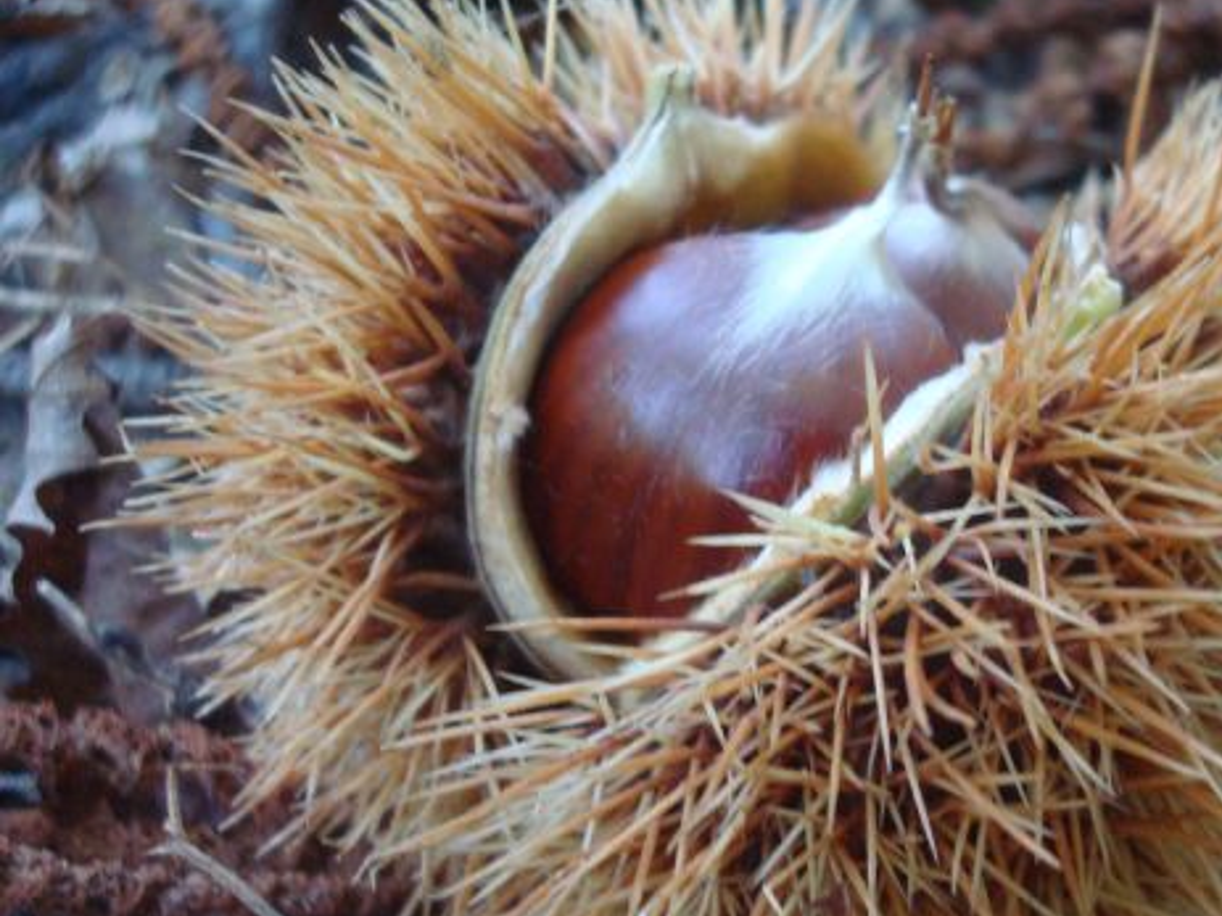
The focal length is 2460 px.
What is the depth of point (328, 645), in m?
0.13
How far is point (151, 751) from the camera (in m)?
0.14
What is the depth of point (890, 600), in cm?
11.6
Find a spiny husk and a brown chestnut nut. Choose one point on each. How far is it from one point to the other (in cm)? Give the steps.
Spiny husk: pixel (405, 331), depth ≈ 13.1 cm
Brown chestnut nut: pixel (711, 349), depth ≈ 12.6 cm
Difference across the image ≈ 1.7 cm
Depth difference = 13.1 - 12.6 = 0.5 cm
Distance = sqrt(difference across the image^2 + depth difference^2) = sqrt(1.7^2 + 0.5^2) = 1.8 cm
